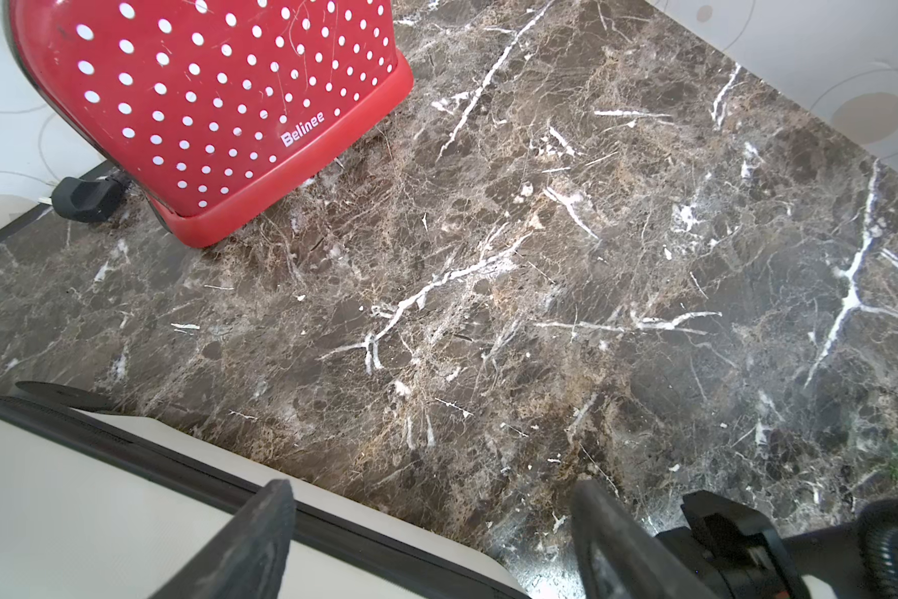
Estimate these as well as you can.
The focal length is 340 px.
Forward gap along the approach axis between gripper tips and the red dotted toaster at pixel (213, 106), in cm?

21.4 cm

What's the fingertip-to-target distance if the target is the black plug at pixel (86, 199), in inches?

16.3 in

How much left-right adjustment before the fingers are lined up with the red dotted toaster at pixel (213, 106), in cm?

15.6 cm to the left

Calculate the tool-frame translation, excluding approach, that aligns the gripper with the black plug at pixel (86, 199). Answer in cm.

32.0 cm to the left, 2.7 cm up

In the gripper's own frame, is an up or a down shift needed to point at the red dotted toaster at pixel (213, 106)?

up

